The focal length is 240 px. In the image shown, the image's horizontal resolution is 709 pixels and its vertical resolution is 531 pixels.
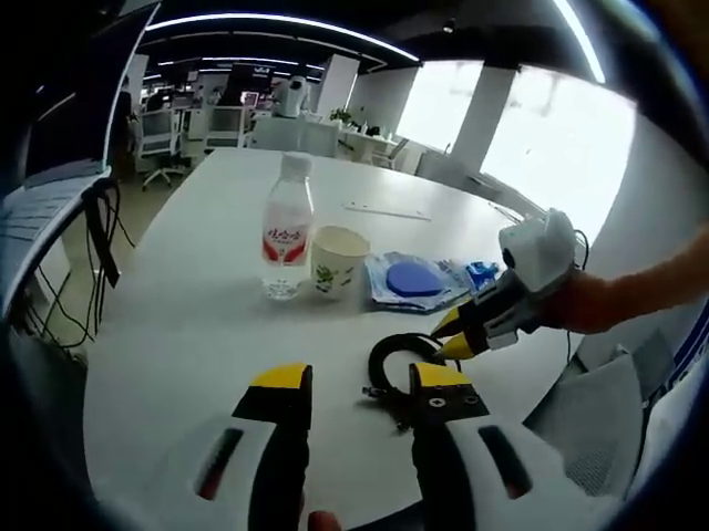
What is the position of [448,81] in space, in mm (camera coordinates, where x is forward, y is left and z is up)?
(3014, -1549, 3261)

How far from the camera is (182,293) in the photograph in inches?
9.09

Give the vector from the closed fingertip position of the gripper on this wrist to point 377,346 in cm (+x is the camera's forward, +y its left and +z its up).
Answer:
(13.6, -2.1, -4.6)

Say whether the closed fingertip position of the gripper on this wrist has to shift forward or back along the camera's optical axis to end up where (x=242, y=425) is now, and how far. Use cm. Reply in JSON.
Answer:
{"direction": "back", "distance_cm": 7.4}

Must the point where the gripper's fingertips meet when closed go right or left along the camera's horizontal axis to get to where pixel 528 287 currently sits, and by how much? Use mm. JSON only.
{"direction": "right", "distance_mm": 159}

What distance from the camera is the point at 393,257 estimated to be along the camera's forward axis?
0.417m

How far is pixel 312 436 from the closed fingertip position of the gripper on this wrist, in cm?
11.5

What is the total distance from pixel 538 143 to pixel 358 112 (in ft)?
16.425

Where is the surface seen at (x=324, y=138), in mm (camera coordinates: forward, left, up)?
(1094, 196, 656)

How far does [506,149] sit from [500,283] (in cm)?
312.7

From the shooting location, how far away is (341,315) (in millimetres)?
292

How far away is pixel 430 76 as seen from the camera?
131.55 inches

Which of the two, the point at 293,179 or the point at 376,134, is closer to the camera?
the point at 293,179

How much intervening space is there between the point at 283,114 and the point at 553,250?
2711 millimetres

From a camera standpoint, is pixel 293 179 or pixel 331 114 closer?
pixel 293 179

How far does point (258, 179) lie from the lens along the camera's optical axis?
593 millimetres

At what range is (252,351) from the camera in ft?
0.697

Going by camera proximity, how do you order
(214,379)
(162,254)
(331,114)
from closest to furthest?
1. (214,379)
2. (162,254)
3. (331,114)

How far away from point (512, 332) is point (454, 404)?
162 millimetres

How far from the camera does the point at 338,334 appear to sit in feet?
0.875

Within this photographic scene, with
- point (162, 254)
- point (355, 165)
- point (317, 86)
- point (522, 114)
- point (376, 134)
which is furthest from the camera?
point (317, 86)

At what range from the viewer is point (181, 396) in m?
0.140

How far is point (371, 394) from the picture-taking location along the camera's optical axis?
196mm

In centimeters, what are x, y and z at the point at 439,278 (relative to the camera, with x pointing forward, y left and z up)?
(41.0, -14.2, -2.6)

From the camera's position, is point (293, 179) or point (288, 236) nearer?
point (293, 179)

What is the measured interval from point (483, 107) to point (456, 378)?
3658mm

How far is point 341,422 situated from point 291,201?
21.4 cm
